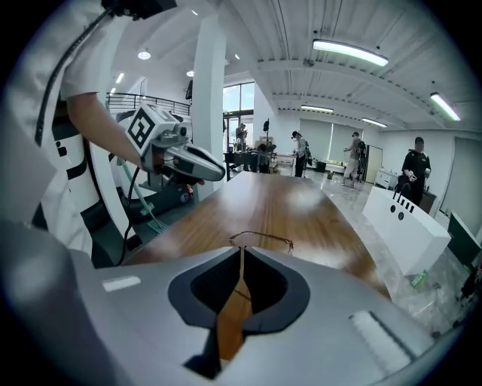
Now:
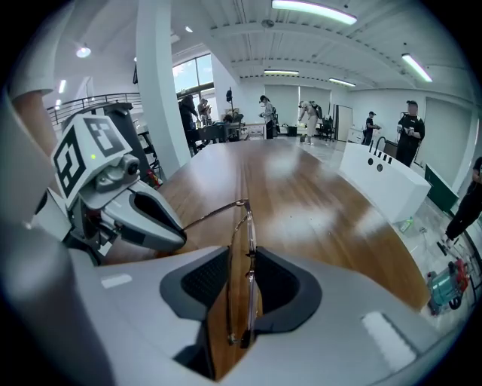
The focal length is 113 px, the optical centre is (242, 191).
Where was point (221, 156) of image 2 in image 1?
[250, 185]
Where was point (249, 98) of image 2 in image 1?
[284, 130]
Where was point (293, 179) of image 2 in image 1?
[308, 220]
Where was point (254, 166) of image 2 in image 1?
[278, 203]
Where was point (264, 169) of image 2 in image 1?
[286, 206]
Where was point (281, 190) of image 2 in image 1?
[296, 228]
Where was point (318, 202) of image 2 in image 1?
[324, 244]
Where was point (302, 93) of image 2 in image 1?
[335, 131]
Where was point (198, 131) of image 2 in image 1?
[234, 155]
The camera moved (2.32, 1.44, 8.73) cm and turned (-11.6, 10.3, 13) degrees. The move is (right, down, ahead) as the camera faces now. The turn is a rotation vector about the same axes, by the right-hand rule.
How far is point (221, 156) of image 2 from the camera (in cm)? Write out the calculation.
Match in image 1: (250, 185)
Lens distortion: small
Without the rotation = (250, 185) rotated by (11.6, -10.3, -13) degrees = (225, 162)
Shift in y = 162 - 156 = 6 px, too small to triangulate
Estimated depth ≈ 53.6 cm
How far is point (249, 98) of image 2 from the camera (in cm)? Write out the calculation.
Match in image 1: (284, 130)
Lens distortion: too large to triangulate
Estimated depth ≈ 427.6 cm
